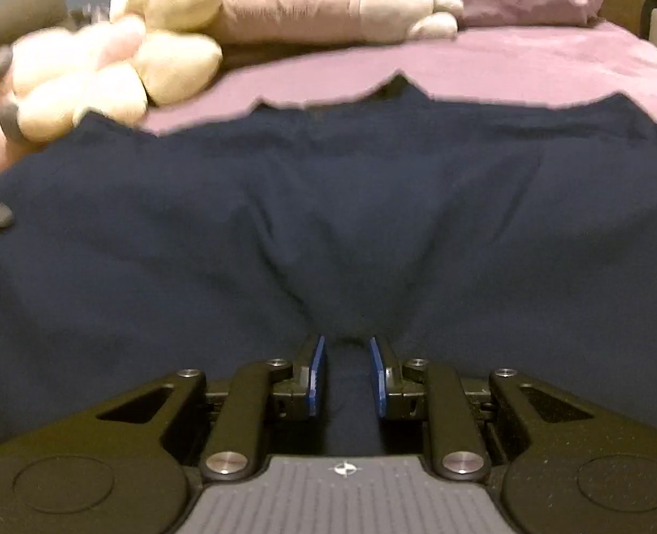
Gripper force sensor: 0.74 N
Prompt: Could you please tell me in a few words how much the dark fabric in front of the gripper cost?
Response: Sorry, the photo can't show that.

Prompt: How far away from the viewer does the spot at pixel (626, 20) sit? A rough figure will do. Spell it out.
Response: one hundred ninety-eight centimetres

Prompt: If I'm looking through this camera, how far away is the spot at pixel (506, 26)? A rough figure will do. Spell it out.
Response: sixty centimetres

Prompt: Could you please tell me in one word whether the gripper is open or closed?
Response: Open

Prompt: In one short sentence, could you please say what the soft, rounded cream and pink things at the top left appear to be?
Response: They appear to be plush toys.

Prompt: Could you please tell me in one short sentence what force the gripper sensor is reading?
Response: The gripper force sensor reads 0.74 N.

